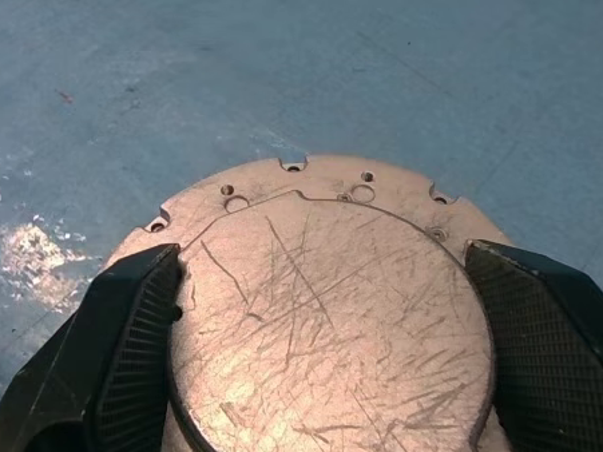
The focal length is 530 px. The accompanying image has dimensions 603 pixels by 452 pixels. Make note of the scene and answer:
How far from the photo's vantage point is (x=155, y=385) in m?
0.084

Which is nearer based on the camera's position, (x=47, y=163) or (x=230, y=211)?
(x=230, y=211)

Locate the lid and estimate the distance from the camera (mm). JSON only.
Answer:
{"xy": [328, 348], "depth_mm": 88}

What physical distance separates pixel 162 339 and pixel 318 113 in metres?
0.115

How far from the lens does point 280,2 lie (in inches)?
8.77

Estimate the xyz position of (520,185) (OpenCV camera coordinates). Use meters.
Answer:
(0.066, -0.013, 0.165)

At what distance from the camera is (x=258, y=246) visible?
3.98 inches

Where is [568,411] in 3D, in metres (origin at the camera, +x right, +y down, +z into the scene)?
(0.035, 0.024, 0.074)

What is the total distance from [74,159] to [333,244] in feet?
0.362

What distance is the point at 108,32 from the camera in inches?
8.34

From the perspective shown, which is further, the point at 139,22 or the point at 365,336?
the point at 139,22

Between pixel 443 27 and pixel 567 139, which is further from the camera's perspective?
pixel 443 27

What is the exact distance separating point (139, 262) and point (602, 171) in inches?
5.66

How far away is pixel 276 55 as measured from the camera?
0.202 meters

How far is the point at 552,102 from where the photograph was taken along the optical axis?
186 millimetres

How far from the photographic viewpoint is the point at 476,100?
0.188 metres

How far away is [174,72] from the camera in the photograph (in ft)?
0.645
